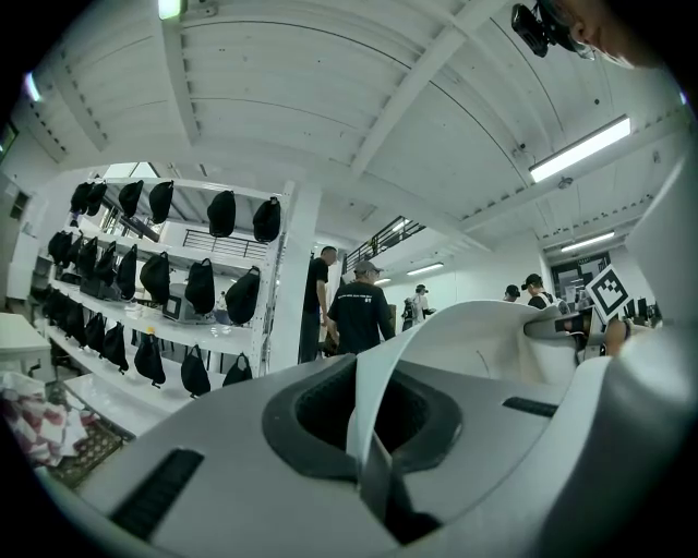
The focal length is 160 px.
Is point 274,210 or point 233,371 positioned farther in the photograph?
point 274,210

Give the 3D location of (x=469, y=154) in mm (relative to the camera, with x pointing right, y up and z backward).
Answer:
(1212, 1261, -1241)

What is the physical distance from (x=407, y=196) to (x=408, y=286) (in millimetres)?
3517

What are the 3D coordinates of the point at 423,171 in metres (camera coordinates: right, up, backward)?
(0.831, 1.210, -1.619)

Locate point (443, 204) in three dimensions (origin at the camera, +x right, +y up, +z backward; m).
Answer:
(1.326, 1.046, -2.089)

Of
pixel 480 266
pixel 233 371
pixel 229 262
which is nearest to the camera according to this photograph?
pixel 233 371

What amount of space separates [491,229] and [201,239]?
802.0cm

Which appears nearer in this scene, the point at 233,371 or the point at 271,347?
the point at 233,371

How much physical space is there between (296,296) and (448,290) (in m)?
3.76

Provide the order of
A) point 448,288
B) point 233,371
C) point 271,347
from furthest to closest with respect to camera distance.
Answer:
point 448,288 → point 271,347 → point 233,371

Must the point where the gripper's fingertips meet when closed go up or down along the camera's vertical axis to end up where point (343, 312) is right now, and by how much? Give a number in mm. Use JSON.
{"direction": "down", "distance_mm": 235}

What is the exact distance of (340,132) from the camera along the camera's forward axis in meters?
1.28

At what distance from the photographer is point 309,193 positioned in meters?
1.46

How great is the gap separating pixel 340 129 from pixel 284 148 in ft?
2.09

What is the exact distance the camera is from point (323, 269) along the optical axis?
176.3 centimetres

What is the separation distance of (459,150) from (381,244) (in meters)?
3.88

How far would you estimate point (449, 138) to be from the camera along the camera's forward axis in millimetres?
1150

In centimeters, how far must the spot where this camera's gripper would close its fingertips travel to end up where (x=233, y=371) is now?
80.2

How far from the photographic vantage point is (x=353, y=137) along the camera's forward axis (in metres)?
1.33

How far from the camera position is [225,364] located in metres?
1.59

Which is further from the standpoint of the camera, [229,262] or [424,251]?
[424,251]

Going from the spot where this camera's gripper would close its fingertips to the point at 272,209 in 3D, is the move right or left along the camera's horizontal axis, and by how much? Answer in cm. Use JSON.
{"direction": "left", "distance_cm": 42.2}

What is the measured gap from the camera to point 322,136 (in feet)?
4.35

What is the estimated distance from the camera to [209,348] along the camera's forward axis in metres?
0.59

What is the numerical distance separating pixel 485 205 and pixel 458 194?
1.763ft

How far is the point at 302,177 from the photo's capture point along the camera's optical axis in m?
1.55

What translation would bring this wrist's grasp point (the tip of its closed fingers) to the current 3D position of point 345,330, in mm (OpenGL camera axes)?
(-57, -380, -1169)
